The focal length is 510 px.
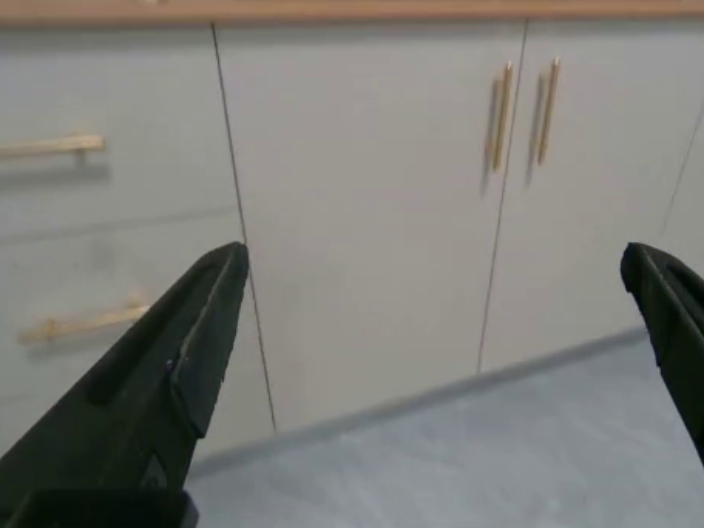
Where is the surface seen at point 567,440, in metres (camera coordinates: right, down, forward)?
(0.445, 0.365, 1.002)

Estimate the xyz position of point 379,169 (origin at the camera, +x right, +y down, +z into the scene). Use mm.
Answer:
(43, -145, 774)

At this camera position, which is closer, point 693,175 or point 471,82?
point 471,82

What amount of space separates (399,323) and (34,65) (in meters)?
0.659

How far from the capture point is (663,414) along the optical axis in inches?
41.24

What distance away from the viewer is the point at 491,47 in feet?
2.396

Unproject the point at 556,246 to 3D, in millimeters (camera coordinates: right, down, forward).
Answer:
(414, -36, 988)

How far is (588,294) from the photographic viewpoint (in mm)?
1108

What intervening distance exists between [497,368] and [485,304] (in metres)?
0.205

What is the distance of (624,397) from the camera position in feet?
3.565

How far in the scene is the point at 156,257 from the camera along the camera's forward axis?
2.368ft

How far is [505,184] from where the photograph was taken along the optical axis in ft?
2.838

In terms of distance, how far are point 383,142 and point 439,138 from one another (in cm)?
9.7

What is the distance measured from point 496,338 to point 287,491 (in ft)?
1.703

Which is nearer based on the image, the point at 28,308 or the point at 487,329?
the point at 28,308

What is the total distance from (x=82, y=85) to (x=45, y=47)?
0.156ft

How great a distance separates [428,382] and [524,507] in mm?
304

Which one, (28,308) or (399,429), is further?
(399,429)

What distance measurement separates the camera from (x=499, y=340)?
3.559 feet

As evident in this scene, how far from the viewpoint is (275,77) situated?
662 mm

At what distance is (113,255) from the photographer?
70.2 cm
